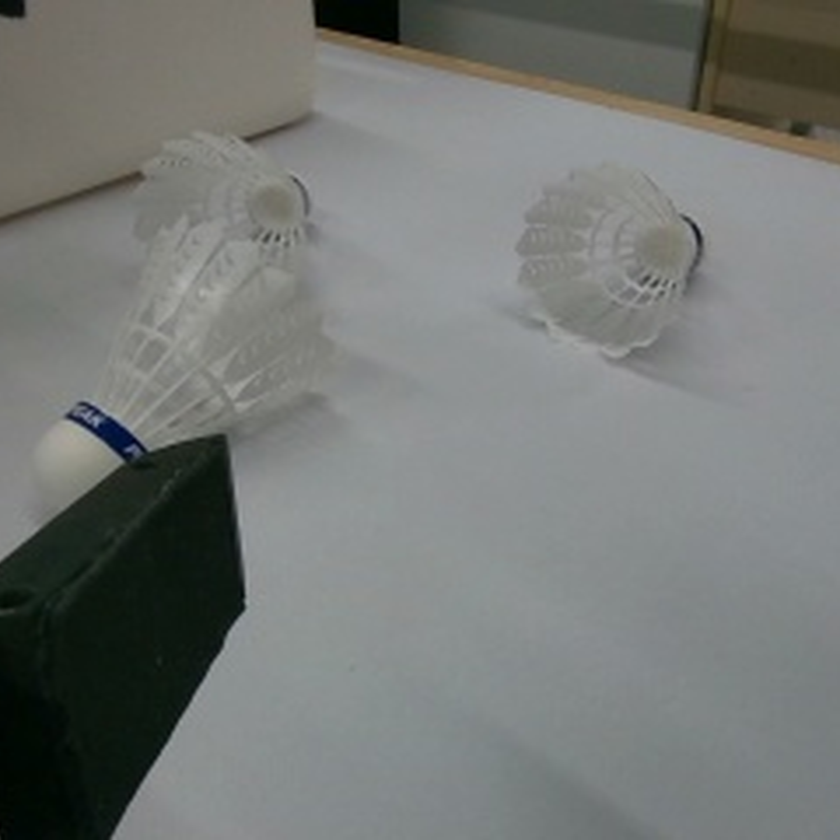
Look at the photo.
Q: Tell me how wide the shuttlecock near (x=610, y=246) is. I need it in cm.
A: 5.8
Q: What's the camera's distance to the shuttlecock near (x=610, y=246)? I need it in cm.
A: 25.8
